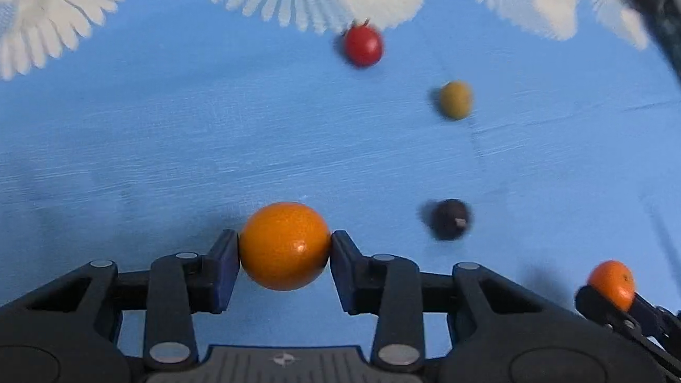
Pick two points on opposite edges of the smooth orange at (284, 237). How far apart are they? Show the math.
Physical span: about 3.2 cm
Edges: (284, 202), (284, 291)
Span in pixels = 291 - 202 = 89 px
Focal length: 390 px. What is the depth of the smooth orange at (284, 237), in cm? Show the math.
Depth = focal length * physical span / span in pixels = 390 * 3.2 / 89 = 14.0 cm
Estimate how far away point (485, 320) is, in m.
0.066
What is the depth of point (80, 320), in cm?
6.4
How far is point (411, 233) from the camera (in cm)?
22.8
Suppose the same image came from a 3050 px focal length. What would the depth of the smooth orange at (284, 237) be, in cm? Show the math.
Depth = focal length * physical span / span in pixels = 3050 * 3.2 / 89 = 109.7 cm
